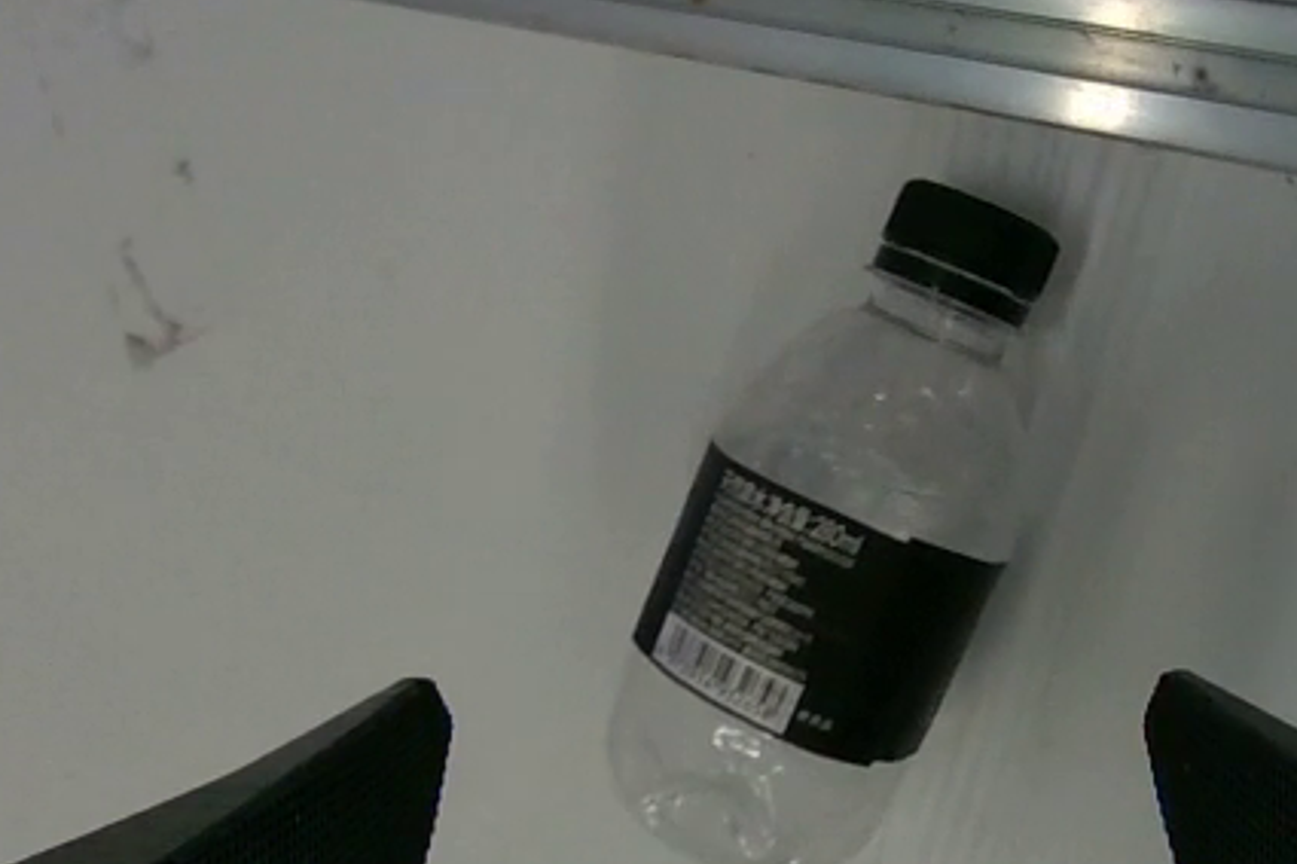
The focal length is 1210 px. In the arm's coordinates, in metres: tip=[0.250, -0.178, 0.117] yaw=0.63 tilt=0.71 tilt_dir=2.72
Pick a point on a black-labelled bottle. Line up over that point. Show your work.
Black-labelled bottle: at (849, 520)
Spot straight below the gripper: (959, 540)
Error right in the image ≈ -0.017 m
Error up in the image ≈ 0.005 m
Image right, in the arm's axes = (cos(yaw), sin(yaw)) = (cos(0.63), sin(0.63)) = (0.808, 0.589)
Image up, in the arm's axes = (-sin(yaw), cos(yaw)) = (-0.589, 0.808)
Move = error right × image right + error up × image up = -0.017 × (0.808, 0.589) + 0.005 × (-0.589, 0.808) = (-0.017, -0.006) m
Goal = tip + move = (0.250, -0.178) + (-0.017, -0.006) = (0.233, -0.184) m
Distance to move = √((-0.017)² + (-0.006)²) = 0.018 m
Lined up to begin with (within 0.02 m)? 0.018 < 0.02, so yes
